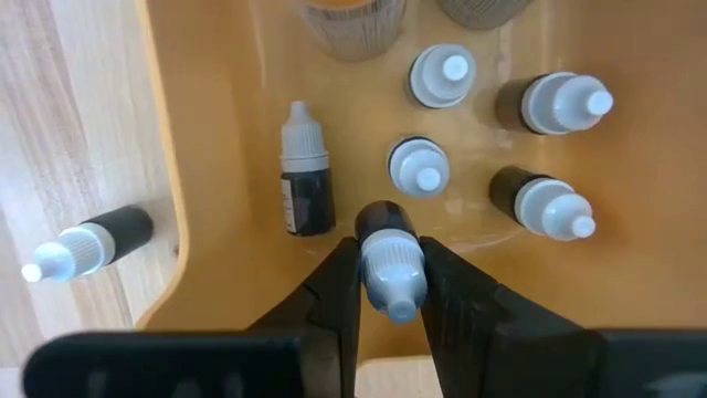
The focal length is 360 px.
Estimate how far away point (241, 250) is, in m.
0.124
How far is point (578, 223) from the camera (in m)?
0.096
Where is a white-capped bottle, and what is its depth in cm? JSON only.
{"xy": [536, 198], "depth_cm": 10.8}
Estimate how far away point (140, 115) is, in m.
0.147
